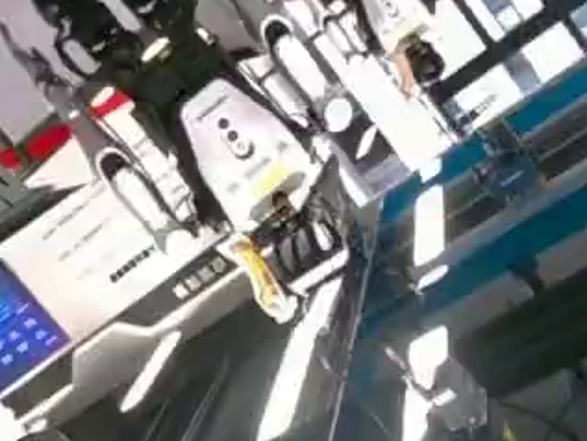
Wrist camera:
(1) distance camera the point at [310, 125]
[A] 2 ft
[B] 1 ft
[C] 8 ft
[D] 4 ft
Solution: [C] 8 ft
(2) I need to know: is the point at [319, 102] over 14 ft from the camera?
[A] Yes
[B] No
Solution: [B] No
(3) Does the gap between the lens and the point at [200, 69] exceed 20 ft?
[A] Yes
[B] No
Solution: [B] No
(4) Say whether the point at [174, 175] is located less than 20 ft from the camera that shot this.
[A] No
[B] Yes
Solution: [B] Yes
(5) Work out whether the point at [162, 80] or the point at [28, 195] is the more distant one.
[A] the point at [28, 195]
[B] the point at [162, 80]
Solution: [B] the point at [162, 80]
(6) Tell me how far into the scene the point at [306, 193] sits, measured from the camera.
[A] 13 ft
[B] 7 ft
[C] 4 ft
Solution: [B] 7 ft
